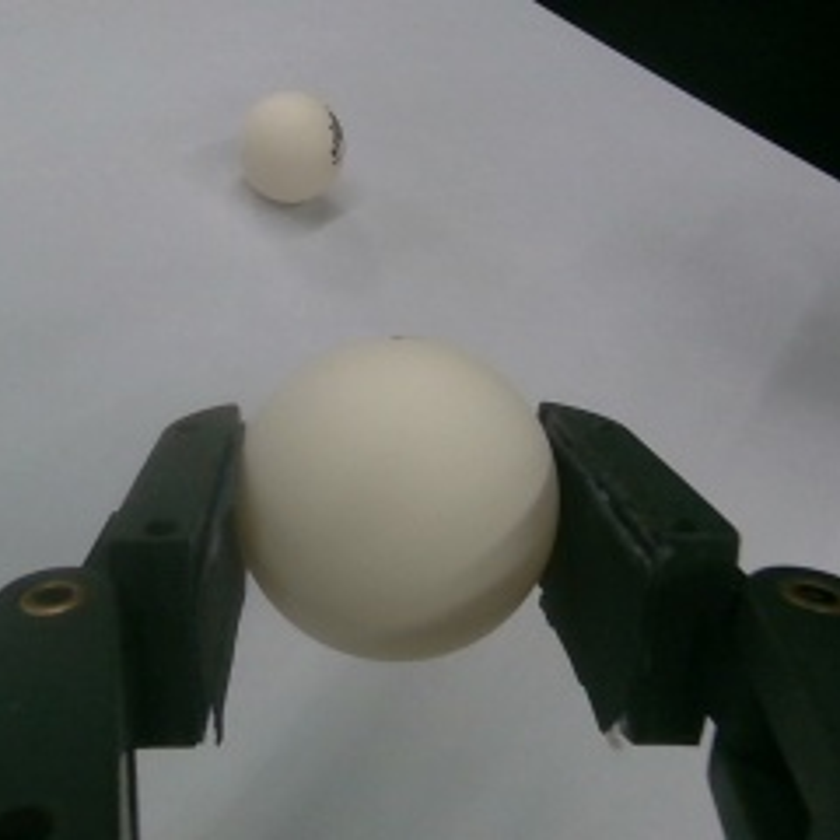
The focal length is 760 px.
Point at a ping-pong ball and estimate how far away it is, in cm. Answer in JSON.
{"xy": [400, 474], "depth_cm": 6.9}
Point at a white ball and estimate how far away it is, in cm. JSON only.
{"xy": [292, 131], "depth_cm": 26.8}
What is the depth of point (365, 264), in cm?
28.6
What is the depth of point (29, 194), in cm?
26.6
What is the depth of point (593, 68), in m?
0.448
